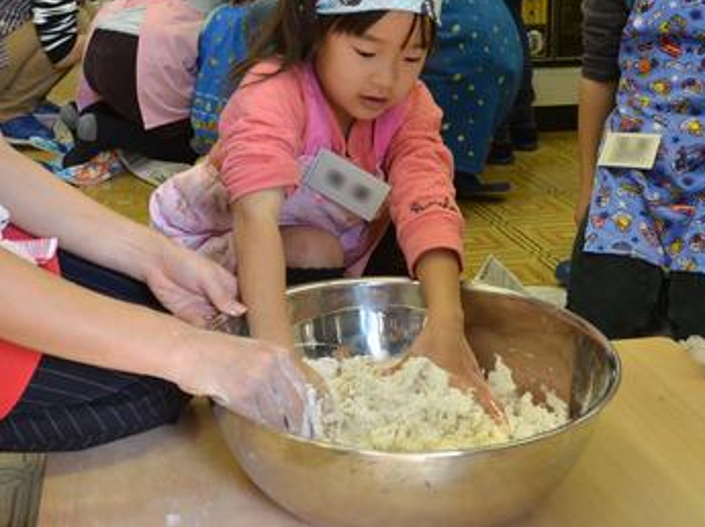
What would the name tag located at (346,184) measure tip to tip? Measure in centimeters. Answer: Roughly 10.0 cm at its longest.
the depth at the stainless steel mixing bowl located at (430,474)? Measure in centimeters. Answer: It's 115.5 cm away.
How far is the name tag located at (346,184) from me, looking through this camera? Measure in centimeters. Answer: 178.1 cm or so.
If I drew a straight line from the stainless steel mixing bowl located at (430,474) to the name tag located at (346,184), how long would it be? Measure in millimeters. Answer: Estimated: 658 mm.
